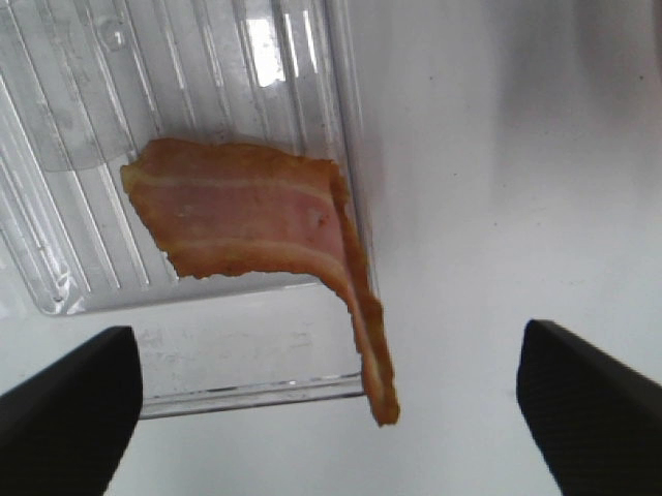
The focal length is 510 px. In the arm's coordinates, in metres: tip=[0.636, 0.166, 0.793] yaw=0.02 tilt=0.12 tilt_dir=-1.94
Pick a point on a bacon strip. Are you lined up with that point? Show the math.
Bacon strip: at (235, 209)
Where the gripper would land: (333, 256)
Error right in the picture ≈ -0.033 m
Error up in the picture ≈ 0.012 m
Picture right, in the arm's axes = (cos(yaw), sin(yaw)) = (cos(0.02), sin(0.02)) = (1.000, 0.020)
Picture up, in the arm's axes = (-sin(yaw), cos(yaw)) = (-0.020, 1.000)
Move = error right * picture right + error up * picture up = -0.033 * (1.000, 0.020) + 0.012 * (-0.020, 1.000) = (-0.033, 0.011) m
Target = tip + move = (0.636, 0.166) + (-0.033, 0.011) = (0.603, 0.177) m
Distance to move = sqrt((-0.033)^2 + 0.011^2) = 0.035 m
Lined up (within 0.02 m)? 0.035 >= 0.02, so no
